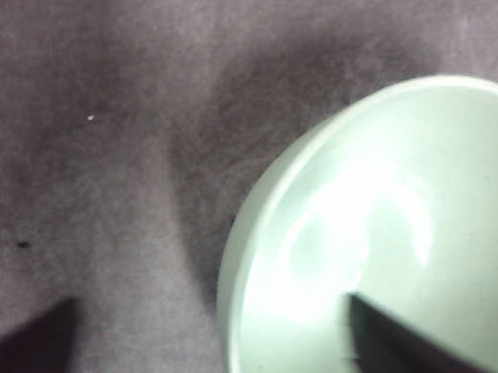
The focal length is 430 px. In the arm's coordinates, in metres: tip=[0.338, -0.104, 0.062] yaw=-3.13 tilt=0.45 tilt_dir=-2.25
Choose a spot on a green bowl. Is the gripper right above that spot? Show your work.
Green bowl: at (385, 206)
Spot straight below the gripper: (217, 306)
Offset right in the picture ≈ 0.081 m
Offset up in the picture ≈ 0.027 m
Picture right, in the arm's axes = (cos(yaw), sin(yaw)) = (cos(-3.13), sin(-3.13)) = (-1.000, -0.012)
Picture up, in the arm's axes = (-sin(yaw), cos(yaw)) = (0.012, -1.000)
Move = offset right × picture right + offset up × picture up = 0.081 × (-1.000, -0.012) + 0.027 × (0.012, -1.000) = (-0.081, -0.028) m
New position = tip + move = (0.338, -0.104) + (-0.081, -0.028) = (0.257, -0.132) m
Length of the move = √((-0.081)² + (-0.028)²) = 0.086 m
Lined up (within 0.02 m)? 0.086 ≥ 0.02, so no
